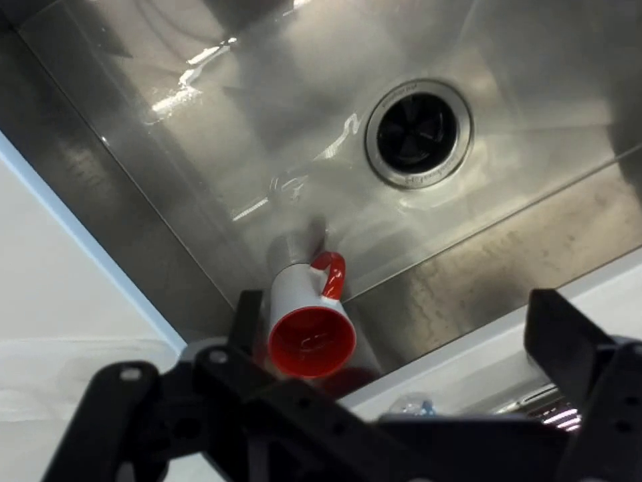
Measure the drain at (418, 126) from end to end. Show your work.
Actual size ≈ 11.4 cm
Opposite edges: (418, 81), (418, 187)
Size in pixels = 187 − 81 = 106 px
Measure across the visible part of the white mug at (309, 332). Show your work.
Actual size ≈ 12.9 cm
Opposite edges: (299, 263), (316, 377)
Size in pixels = √((316 − 299)² + (377 − 263)²) = 115 px
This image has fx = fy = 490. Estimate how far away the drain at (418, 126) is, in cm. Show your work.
Depth = focal length × actual size / size in pixels = 490 × 11.4 / 106 = 52.7 cm
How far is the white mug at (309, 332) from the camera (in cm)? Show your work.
Depth = focal length × actual size / size in pixels = 490 × 12.9 / 115 = 55.0 cm
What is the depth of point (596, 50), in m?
0.506
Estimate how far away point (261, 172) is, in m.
0.527
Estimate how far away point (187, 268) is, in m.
0.538
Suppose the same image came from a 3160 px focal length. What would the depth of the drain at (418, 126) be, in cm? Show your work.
Depth = focal length × actual size / size in pixels = 3160 × 11.4 / 106 = 339.8 cm
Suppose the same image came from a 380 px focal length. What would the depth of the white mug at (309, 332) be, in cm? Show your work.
Depth = focal length × actual size / size in pixels = 380 × 12.9 / 115 = 42.6 cm
